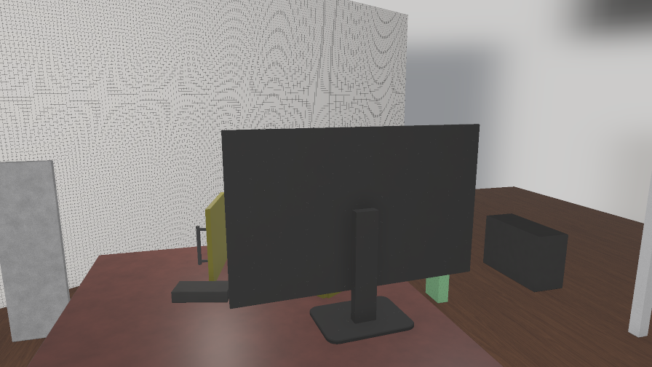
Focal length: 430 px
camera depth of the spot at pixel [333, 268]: 100 cm
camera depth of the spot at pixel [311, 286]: 99 cm
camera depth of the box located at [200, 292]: 114 cm
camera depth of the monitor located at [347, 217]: 99 cm
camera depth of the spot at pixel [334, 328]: 100 cm
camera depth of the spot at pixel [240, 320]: 105 cm
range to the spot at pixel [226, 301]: 114 cm
